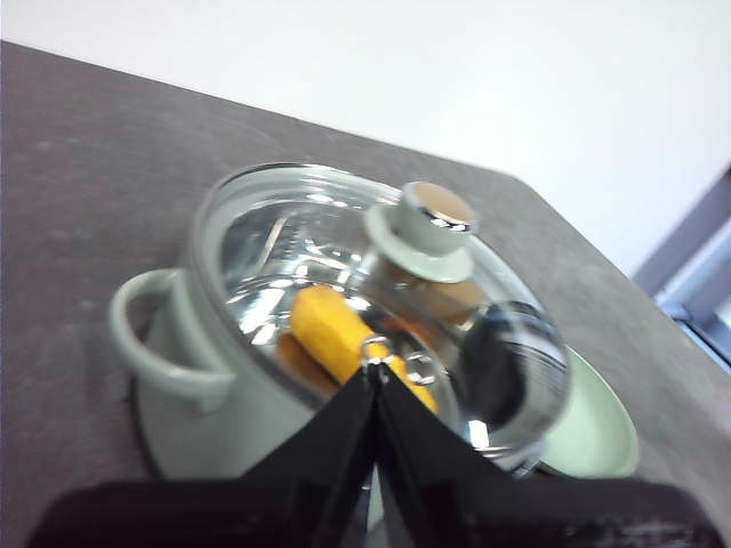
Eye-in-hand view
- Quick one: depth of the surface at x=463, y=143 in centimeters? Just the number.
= 102.2
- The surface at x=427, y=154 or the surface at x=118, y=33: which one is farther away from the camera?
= surface at x=427, y=154
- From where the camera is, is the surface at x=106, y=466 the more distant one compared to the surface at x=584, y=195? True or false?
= false
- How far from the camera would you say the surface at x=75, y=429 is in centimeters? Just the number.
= 30.2
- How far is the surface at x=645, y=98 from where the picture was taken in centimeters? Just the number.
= 114.1
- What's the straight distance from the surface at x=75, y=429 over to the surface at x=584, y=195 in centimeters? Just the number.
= 124.2
